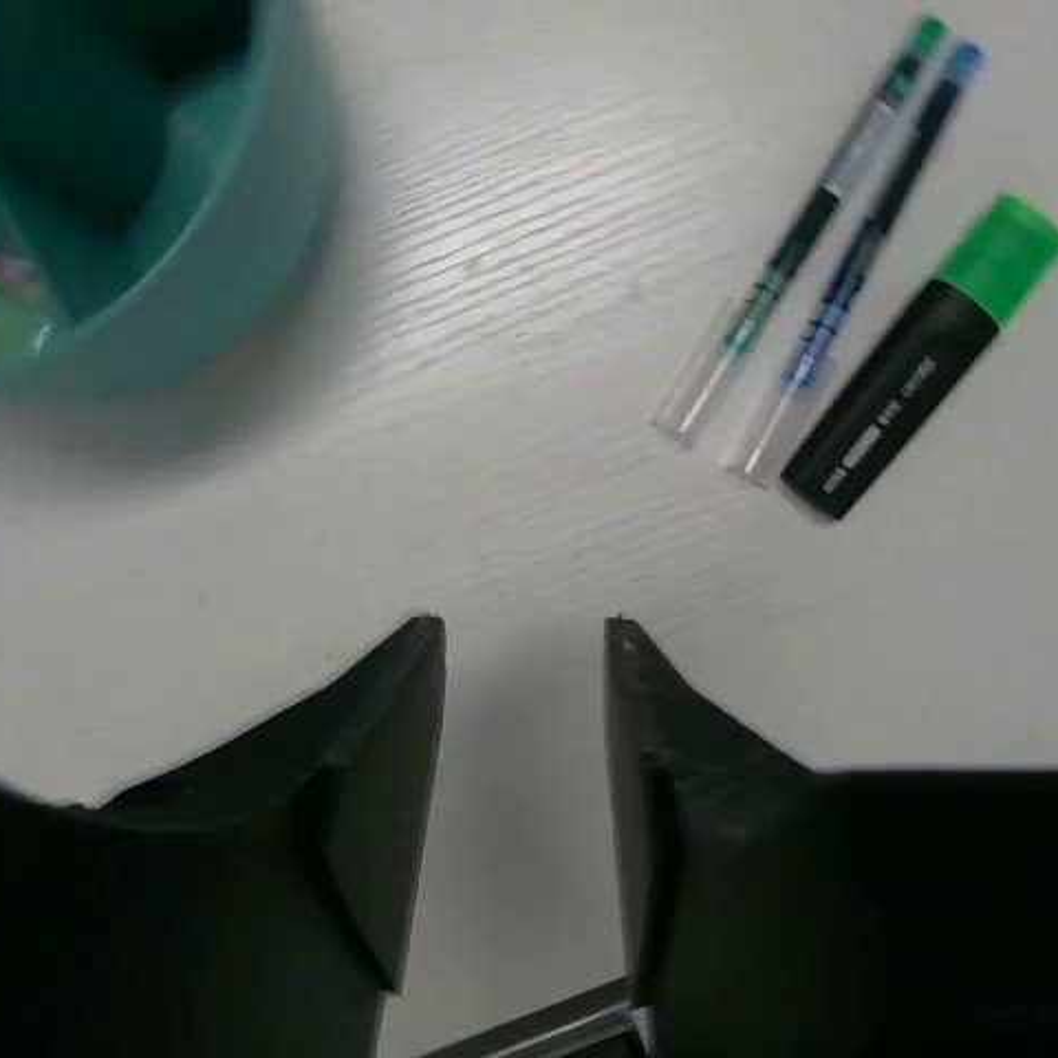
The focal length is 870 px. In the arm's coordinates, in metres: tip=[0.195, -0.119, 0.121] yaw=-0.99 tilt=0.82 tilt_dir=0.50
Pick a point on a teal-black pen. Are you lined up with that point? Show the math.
Teal-black pen: pixel (684, 413)
Where the gripper would land if lowered straight down: (506, 567)
Offset right in the image ≈ 0.053 m
Offset up in the image ≈ 0.046 m
Image right, in the arm's axes = (cos(yaw), sin(yaw)) = (cos(-0.99), sin(-0.99)) = (0.549, -0.836)
Image up, in the arm's axes = (-sin(yaw), cos(yaw)) = (0.836, 0.549)
Move = offset right * image right + offset up * image up = 0.053 * (0.549, -0.836) + 0.046 * (0.836, 0.549) = (0.068, -0.019) m
New position = tip + move = (0.195, -0.119) + (0.068, -0.019) = (0.263, -0.138) m
Distance to move = sqrt(0.068^2 + (-0.019)^2) = 0.071 m
Lined up (within 0.02 m)? 0.071 >= 0.02, so no
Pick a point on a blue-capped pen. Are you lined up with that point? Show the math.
Blue-capped pen: pixel (772, 435)
Where the gripper would land if lowered straight down: (506, 567)
Offset right in the image ≈ 0.080 m
Offset up in the image ≈ 0.040 m
Image right, in the arm's axes = (cos(yaw), sin(yaw)) = (cos(-0.99), sin(-0.99)) = (0.549, -0.836)
Image up, in the arm's axes = (-sin(yaw), cos(yaw)) = (0.836, 0.549)
Move = offset right * image right + offset up * image up = 0.080 * (0.549, -0.836) + 0.040 * (0.836, 0.549) = (0.077, -0.045) m
New position = tip + move = (0.195, -0.119) + (0.077, -0.045) = (0.272, -0.164) m
Distance to move = sqrt(0.077^2 + (-0.045)^2) = 0.089 m
Lined up (within 0.02 m)? 0.089 >= 0.02, so no
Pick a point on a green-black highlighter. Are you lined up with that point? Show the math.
Green-black highlighter: pixel (1001, 258)
Where the gripper would land if lowered straight down: (506, 567)
Offset right in the image ≈ 0.141 m
Offset up in the image ≈ 0.089 m
Image right, in the arm's axes = (cos(yaw), sin(yaw)) = (cos(-0.99), sin(-0.99)) = (0.549, -0.836)
Image up, in the arm's axes = (-sin(yaw), cos(yaw)) = (0.836, 0.549)
Move = offset right * image right + offset up * image up = 0.141 * (0.549, -0.836) + 0.089 * (0.836, 0.549) = (0.152, -0.069) m
New position = tip + move = (0.195, -0.119) + (0.152, -0.069) = (0.347, -0.188) m
Distance to move = sqrt(0.152^2 + (-0.069)^2) = 0.167 m
Lined up (within 0.02 m)? 0.167 >= 0.02, so no
